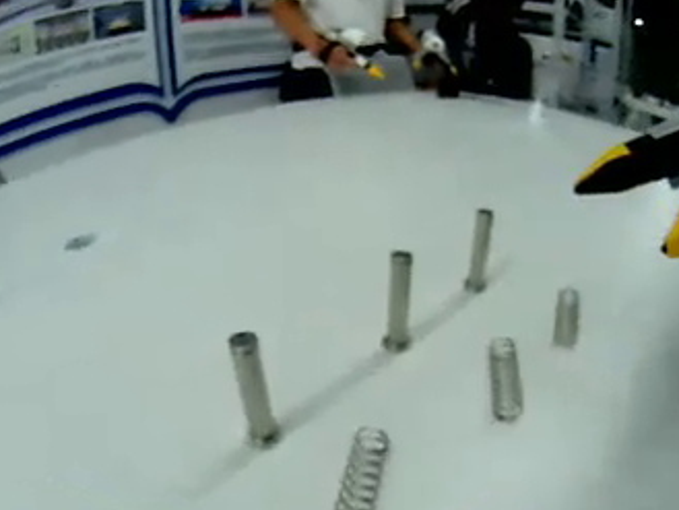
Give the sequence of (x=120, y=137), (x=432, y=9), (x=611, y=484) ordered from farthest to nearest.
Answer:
(x=432, y=9), (x=120, y=137), (x=611, y=484)

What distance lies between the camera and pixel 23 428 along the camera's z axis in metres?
0.185

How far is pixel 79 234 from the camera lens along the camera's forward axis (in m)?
0.430

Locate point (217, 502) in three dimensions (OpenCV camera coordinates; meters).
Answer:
(-0.052, 0.102, 0.156)

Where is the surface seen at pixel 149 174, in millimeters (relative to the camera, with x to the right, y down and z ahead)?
(-290, -133, 625)

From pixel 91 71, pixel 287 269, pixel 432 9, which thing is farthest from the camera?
pixel 432 9

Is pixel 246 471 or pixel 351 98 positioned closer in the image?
pixel 246 471

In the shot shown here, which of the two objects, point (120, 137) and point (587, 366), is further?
point (120, 137)

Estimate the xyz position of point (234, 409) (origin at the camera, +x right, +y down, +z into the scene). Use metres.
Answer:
(-0.053, 0.077, 0.205)

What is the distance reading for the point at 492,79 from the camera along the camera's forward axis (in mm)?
2231

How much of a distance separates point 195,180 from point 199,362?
38.5 centimetres

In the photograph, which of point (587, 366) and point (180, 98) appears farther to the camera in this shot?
point (180, 98)

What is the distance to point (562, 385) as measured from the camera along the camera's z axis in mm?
213

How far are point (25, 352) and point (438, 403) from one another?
0.277 metres

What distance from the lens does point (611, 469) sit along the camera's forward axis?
0.523 ft

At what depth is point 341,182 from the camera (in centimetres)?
52.8

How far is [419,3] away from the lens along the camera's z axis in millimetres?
2439

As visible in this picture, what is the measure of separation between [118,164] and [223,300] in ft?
1.857

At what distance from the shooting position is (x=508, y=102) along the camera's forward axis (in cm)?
145.7

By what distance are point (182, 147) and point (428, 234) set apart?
571mm

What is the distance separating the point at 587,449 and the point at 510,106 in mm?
1390

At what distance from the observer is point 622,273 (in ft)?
1.079

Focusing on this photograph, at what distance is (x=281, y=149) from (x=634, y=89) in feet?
17.517
